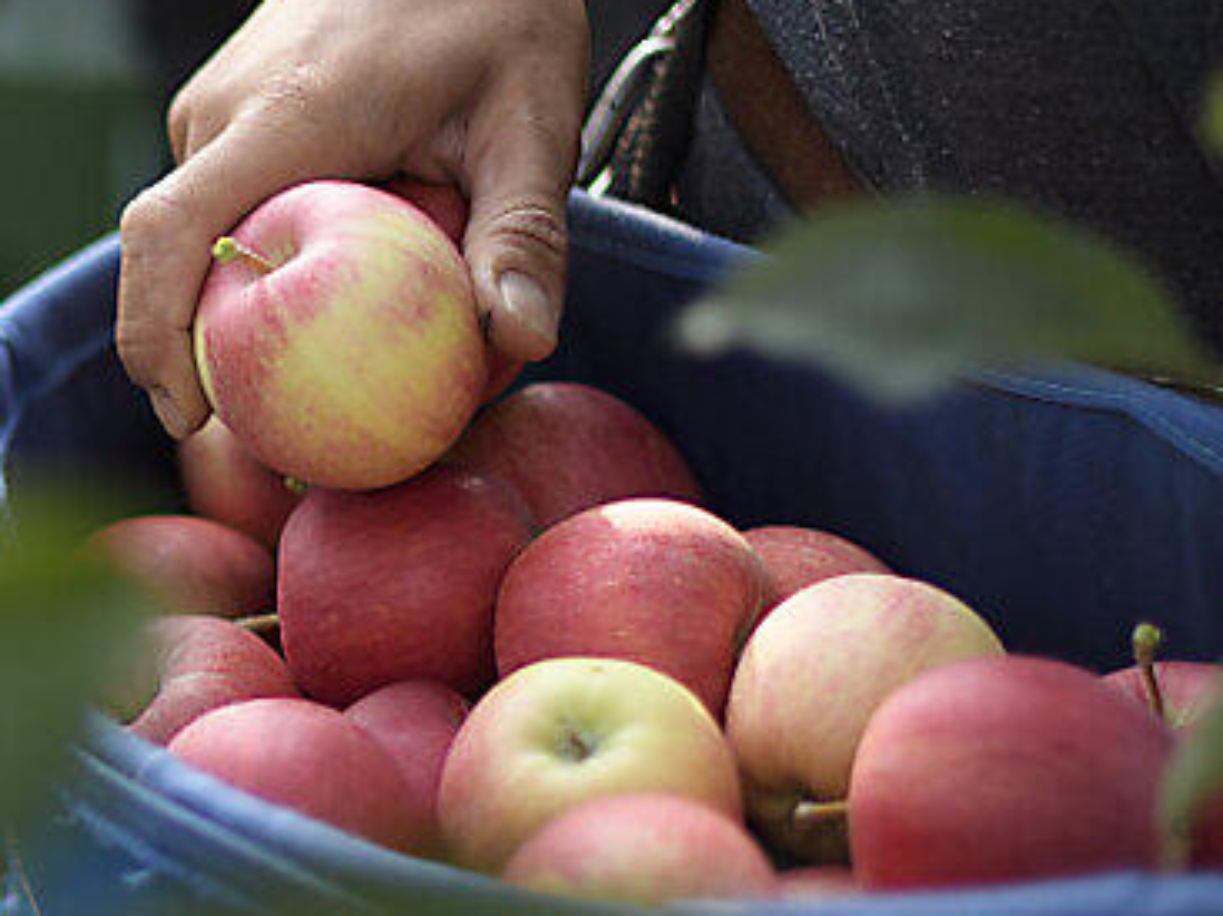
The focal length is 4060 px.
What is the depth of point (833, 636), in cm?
100.9
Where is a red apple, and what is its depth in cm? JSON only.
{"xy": [576, 750], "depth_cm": 100.3}
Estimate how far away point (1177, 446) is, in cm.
100.6
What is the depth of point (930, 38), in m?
1.058
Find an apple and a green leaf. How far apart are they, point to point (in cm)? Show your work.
Apple: at (1004, 777), depth ≈ 90.8 cm
Green leaf: at (947, 299), depth ≈ 67.1 cm
Gap in the image plane ≈ 10.9 cm
Depth gap = 90.8 - 67.1 = 23.7 cm
Straight-line distance = √(gap in the image plane² + depth gap²) = √(10.9² + 23.7²) = 26.1 cm
